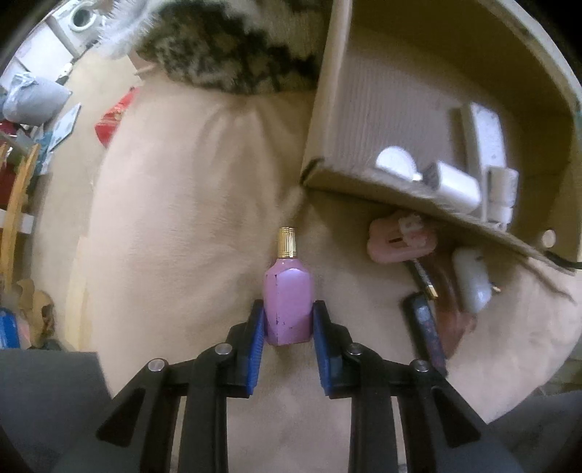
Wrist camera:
### x, y, z in millimeters of the white charger relative to the camera (x right, y down, z forward)?
(137, 25, 124)

### position of the dark tube wrt camera, x right, y down, z forward, units millimeters?
(98, 58, 132)

### Give the pink perfume bottle's coordinates in the camera frame, in millimeters, with axes x right, y down, z forward.
(0, 27, 108)

